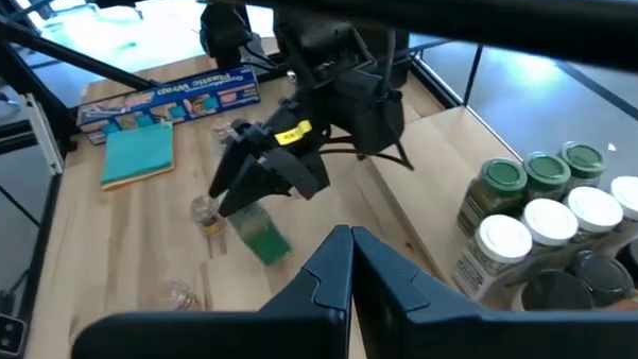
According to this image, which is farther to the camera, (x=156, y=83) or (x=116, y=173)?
(x=156, y=83)

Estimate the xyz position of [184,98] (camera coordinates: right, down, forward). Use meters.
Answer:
(-0.263, -0.158, 0.667)

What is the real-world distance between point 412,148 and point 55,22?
143.47 inches

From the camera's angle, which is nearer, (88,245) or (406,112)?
(88,245)

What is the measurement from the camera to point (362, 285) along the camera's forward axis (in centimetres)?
8.4

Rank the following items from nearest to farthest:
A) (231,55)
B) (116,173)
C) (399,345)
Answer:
(399,345) → (116,173) → (231,55)

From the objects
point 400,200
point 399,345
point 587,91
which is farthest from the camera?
point 587,91

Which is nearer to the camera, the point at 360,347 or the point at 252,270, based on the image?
the point at 360,347

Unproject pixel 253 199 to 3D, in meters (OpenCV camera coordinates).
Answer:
(-0.071, 0.021, 0.370)

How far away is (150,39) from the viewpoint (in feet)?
8.732

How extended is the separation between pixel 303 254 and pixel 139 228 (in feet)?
0.884

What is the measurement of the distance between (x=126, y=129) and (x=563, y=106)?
2021 millimetres

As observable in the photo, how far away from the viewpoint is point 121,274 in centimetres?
49.3

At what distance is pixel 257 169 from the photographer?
1.147 ft

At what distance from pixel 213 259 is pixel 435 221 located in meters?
0.316

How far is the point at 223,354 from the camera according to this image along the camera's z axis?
35 mm

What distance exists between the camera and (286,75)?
30.60 inches

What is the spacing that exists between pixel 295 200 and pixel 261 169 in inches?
8.28

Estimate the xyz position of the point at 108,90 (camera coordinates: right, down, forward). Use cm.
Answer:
(-47.8, -20.1, 77.4)

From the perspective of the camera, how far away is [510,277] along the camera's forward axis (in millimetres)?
342

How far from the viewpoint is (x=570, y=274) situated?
0.280 meters

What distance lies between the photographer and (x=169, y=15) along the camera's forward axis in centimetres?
291.0

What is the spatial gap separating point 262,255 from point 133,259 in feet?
0.717
